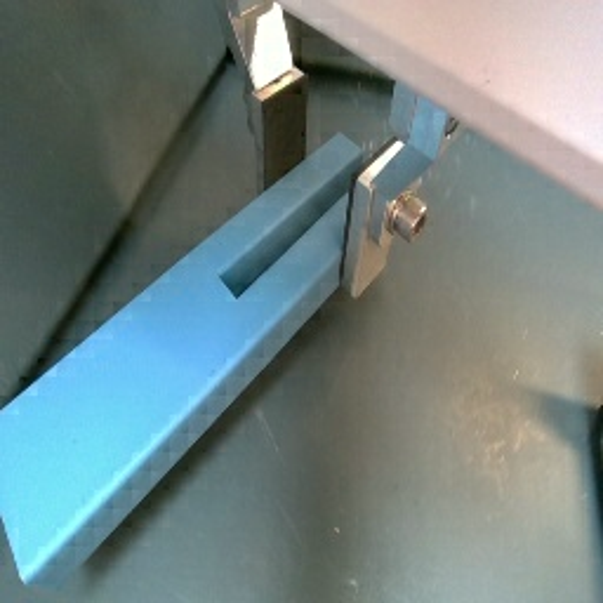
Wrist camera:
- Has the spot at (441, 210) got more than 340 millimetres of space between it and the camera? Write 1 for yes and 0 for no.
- 0
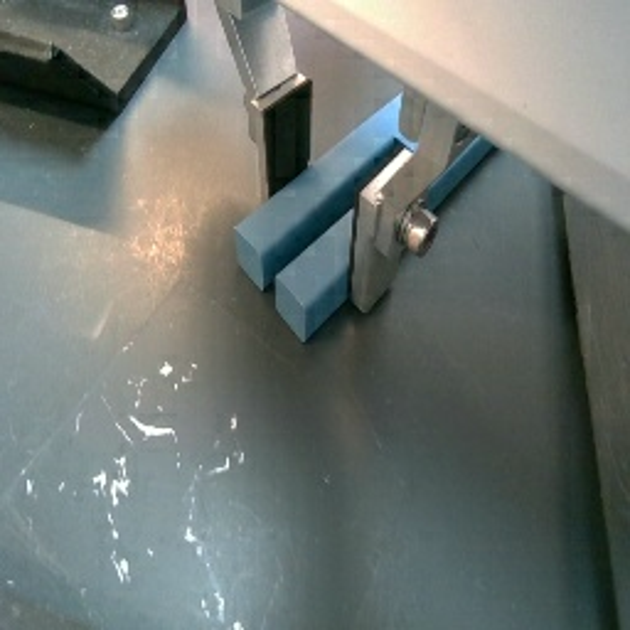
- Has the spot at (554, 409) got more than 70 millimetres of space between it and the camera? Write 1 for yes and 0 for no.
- 1
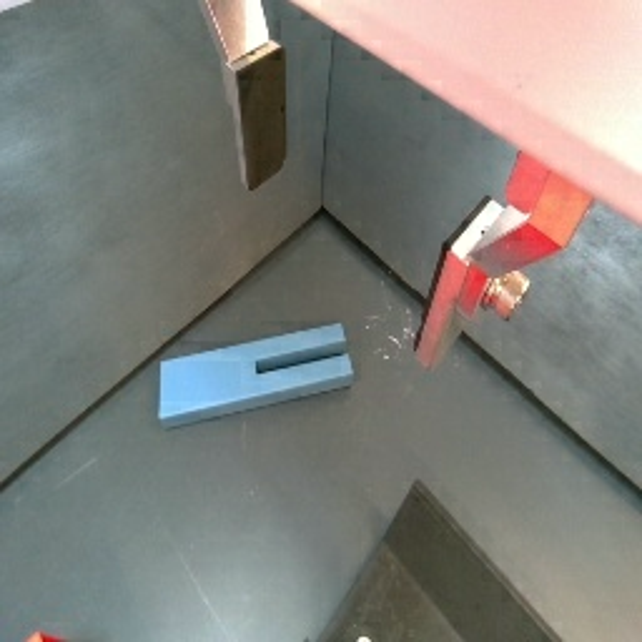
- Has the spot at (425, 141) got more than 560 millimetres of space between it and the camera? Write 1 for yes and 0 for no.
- 0
